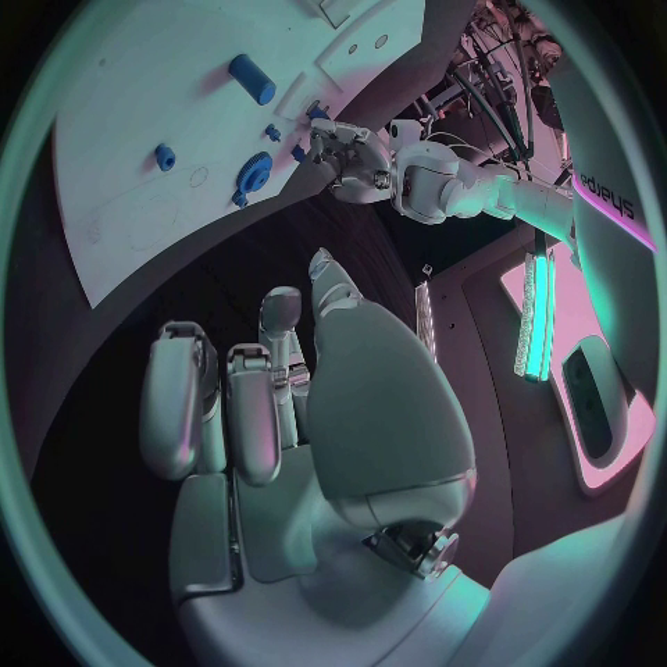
Operator: Depth comparison between the surface at (431, 311) and the surface at (199, 186): which is farther?
Robot: The surface at (431, 311)
Operator: Who's closer to the camera, the surface at (441, 238) or the surface at (167, 243)?
Robot: The surface at (167, 243)
Operator: Estimate the distance from the camera to the surface at (470, 268). Report lengths in cm.
Robot: 207 centimetres
